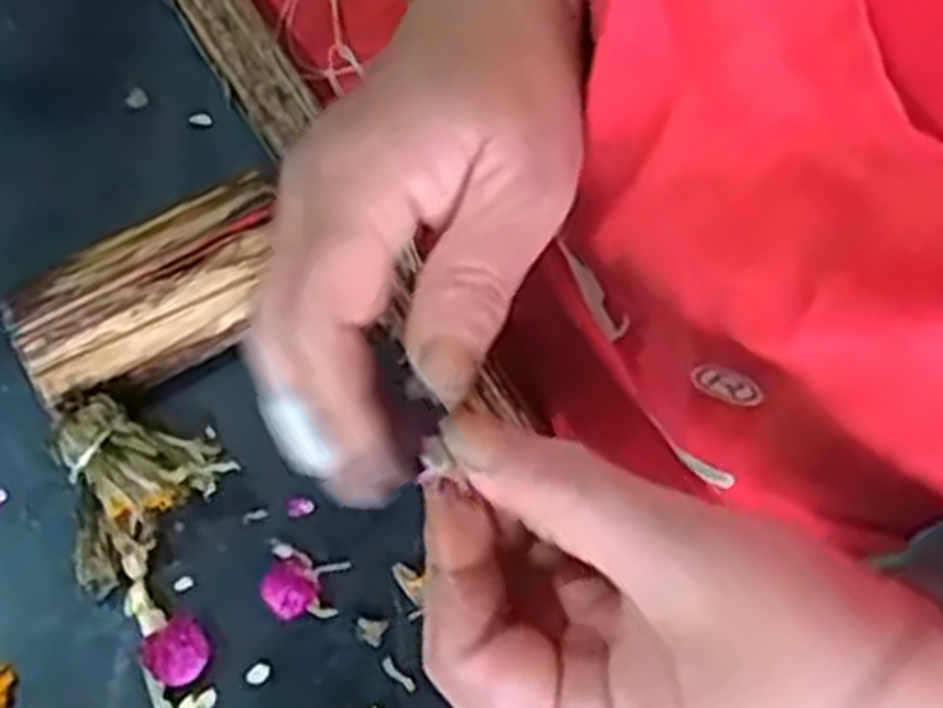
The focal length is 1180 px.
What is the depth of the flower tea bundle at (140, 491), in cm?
37.3
